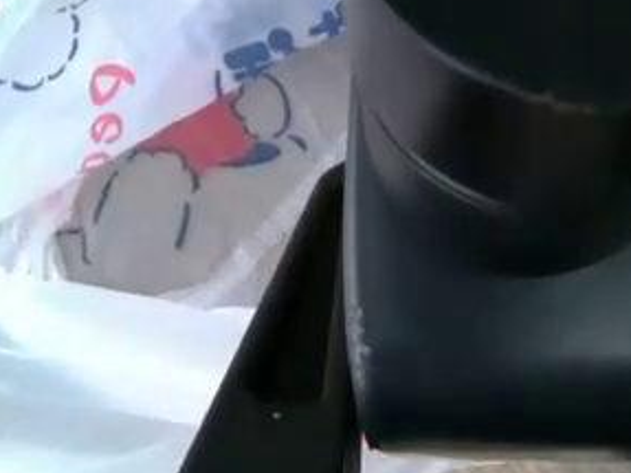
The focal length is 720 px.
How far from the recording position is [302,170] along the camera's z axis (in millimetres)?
287

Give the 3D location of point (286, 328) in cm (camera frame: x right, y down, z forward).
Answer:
(-0.3, 1.2, 9.3)

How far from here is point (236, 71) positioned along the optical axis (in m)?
0.280

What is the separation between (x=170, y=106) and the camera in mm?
267

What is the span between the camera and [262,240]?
28.6cm

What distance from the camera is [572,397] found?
0.073 metres

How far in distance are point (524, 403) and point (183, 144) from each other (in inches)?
9.36

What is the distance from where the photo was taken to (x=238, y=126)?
0.961 feet

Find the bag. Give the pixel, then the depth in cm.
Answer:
[45,243], 28.4 cm

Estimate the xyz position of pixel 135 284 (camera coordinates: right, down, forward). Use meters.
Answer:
(-0.068, 0.018, 0.286)

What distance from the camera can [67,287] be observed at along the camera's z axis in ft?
0.812

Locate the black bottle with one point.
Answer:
(581,111)

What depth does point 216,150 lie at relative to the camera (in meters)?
0.293

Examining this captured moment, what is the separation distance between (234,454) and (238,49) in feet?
0.715
